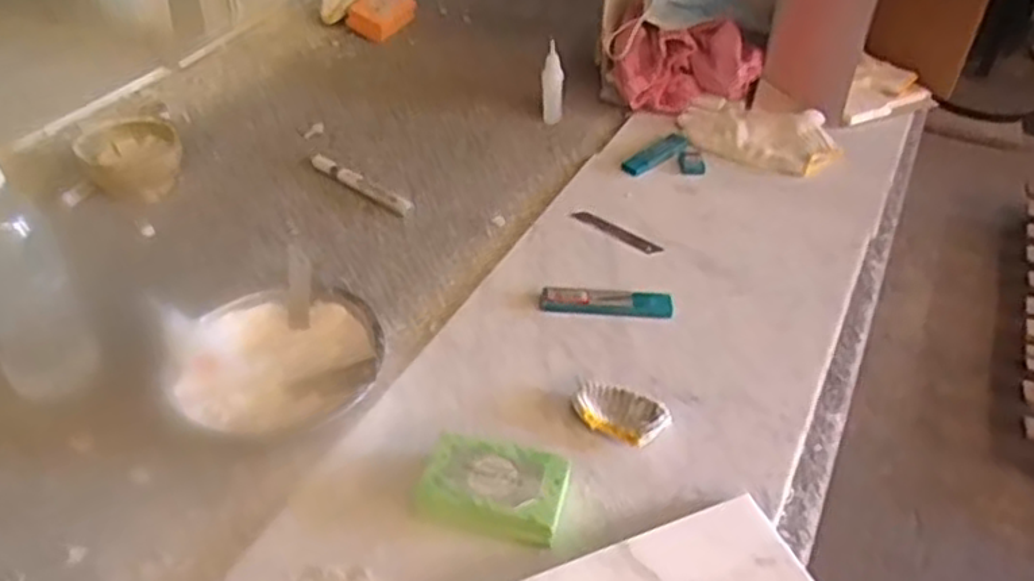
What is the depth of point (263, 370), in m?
0.64
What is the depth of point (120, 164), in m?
0.85
